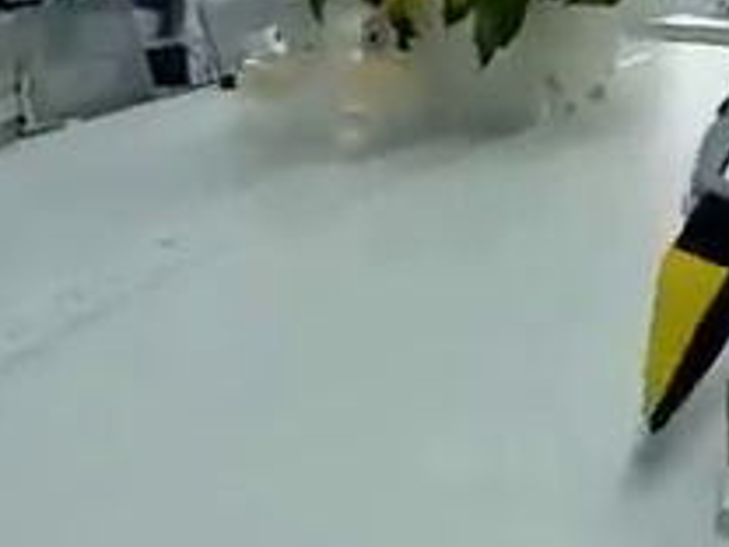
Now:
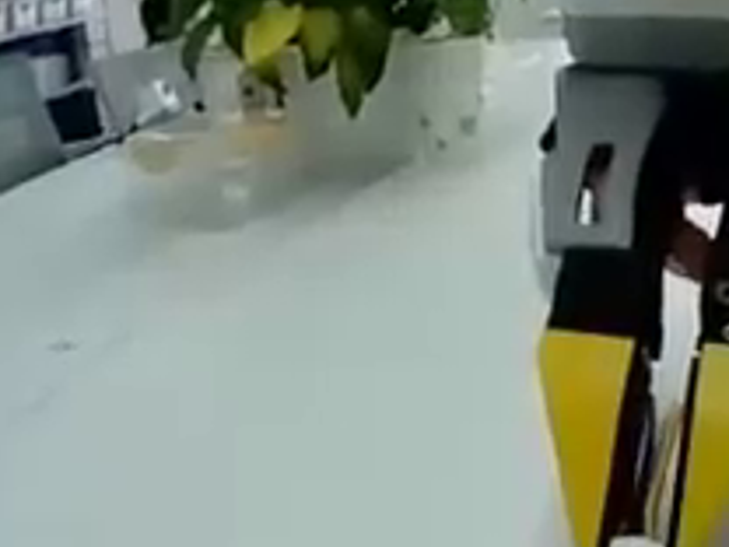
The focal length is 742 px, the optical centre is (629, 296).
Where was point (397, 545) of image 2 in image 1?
[536, 449]
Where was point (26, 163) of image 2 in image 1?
[115, 100]
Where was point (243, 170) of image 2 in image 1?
[358, 112]
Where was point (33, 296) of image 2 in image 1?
[129, 200]
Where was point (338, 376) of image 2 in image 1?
[466, 294]
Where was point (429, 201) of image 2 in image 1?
[551, 159]
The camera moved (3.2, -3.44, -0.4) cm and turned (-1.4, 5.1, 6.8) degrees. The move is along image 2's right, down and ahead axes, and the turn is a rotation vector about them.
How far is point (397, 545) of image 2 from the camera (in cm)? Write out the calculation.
Same point in image 1: (536, 449)
Lens distortion: too large to triangulate
Depth: about 21.8 cm
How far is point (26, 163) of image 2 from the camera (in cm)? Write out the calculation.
Same point in image 1: (115, 100)
Lens distortion: too large to triangulate
Depth: about 170.5 cm
